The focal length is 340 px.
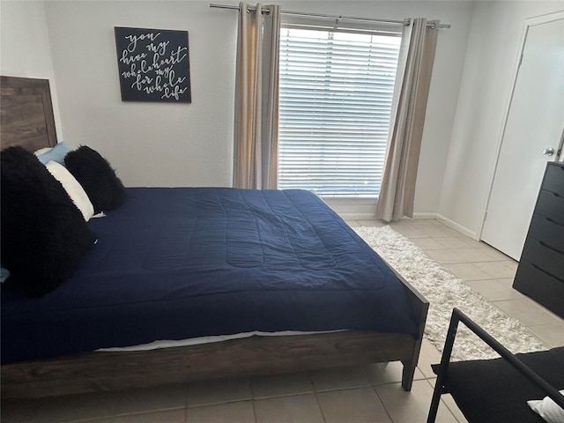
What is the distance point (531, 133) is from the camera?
3057mm

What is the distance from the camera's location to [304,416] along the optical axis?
5.06 ft

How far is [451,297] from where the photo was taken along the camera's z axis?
8.23 ft

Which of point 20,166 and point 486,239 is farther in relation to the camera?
point 486,239

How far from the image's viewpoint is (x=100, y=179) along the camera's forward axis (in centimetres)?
229

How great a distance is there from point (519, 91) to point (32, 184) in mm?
3841

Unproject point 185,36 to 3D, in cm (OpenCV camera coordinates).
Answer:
(-90, -162, 316)

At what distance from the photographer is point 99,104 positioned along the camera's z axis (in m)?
3.22

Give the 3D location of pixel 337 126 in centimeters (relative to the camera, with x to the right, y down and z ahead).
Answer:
(61, -95, 380)

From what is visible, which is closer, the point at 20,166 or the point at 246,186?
the point at 20,166

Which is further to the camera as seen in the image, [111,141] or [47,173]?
[111,141]

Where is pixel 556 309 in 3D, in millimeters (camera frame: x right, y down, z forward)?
(1909, 683, 2367)

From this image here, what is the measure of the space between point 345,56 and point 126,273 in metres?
3.13

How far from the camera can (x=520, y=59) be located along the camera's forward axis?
3156mm

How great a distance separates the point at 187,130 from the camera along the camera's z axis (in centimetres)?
344

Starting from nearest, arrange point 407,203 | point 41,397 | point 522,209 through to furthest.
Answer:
1. point 41,397
2. point 522,209
3. point 407,203

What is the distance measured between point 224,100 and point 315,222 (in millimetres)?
1856

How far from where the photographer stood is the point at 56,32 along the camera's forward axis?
9.77 ft

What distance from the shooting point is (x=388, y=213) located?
3.99 metres

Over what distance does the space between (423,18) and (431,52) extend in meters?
0.34

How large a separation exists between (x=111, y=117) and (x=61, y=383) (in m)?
2.58

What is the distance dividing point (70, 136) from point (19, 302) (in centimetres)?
245

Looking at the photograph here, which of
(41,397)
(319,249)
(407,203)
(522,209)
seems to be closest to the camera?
(41,397)
